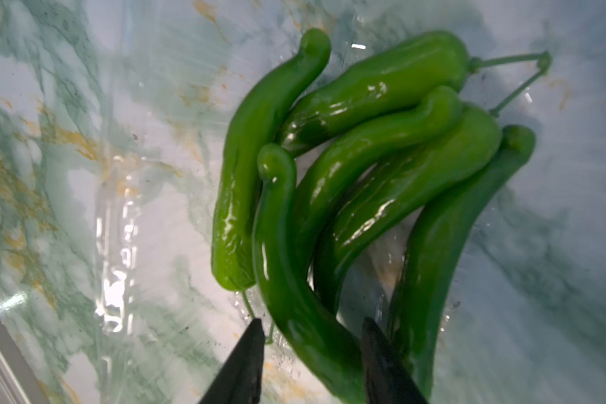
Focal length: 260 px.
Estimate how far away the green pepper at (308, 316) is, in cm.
8.5
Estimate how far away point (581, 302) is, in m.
0.097
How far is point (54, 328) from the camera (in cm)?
17.7
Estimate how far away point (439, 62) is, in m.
0.081
